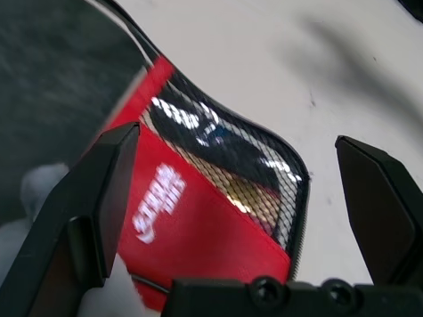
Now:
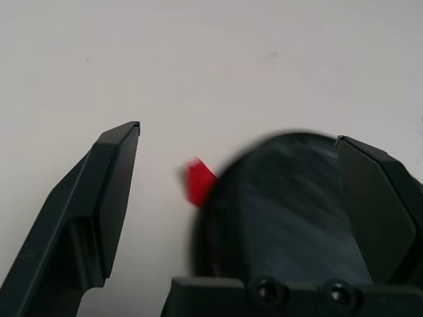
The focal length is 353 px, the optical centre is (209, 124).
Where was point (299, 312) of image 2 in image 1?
on the gripper
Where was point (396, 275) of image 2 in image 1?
on the gripper
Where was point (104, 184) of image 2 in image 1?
on the gripper
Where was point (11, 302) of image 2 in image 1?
on the gripper
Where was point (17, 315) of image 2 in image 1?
on the gripper
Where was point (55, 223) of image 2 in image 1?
on the gripper
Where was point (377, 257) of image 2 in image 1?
on the gripper
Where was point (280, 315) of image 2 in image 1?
on the gripper
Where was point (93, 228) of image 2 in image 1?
on the gripper
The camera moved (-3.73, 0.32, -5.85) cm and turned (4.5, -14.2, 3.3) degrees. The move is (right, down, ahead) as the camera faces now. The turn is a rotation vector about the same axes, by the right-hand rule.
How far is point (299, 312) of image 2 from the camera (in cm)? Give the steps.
Same point in image 1: it moves with the camera, so can't triangulate
Estimated depth ≈ 5.7 cm
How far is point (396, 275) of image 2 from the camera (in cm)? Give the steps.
Same point in image 1: it moves with the camera, so can't triangulate
Estimated depth ≈ 8.6 cm
